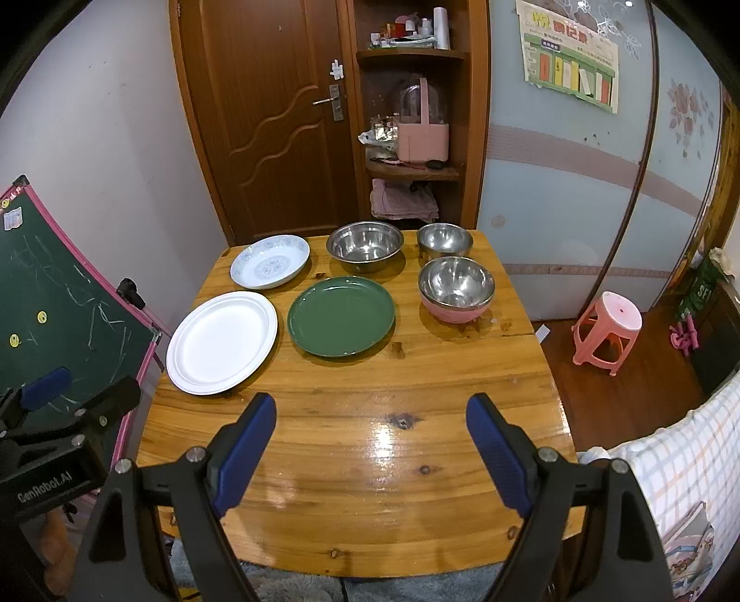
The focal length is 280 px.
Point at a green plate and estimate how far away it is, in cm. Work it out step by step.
Pixel: (340, 316)
Opposite edges: (287, 320), (394, 313)
Span in pixels = √((394 - 287)² + (320 - 313)²) = 107 px
Physical span ≈ 17.7 cm
Depth = focal length · physical span / span in pixels = 280 · 17.7 / 107 = 46.3 cm
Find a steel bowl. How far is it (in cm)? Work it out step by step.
Pixel: (363, 247)
Opposite edges: (326, 247), (401, 247)
Span in pixels = 401 - 326 = 75 px
Physical span ≈ 14.8 cm
Depth = focal length · physical span / span in pixels = 280 · 14.8 / 75 = 55.3 cm
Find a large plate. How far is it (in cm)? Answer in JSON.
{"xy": [225, 339], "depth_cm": 46.1}
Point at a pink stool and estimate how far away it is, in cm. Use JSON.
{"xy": [610, 322], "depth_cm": 87.8}
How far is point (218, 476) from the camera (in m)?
0.07
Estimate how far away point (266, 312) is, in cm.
47.8
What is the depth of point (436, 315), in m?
0.43
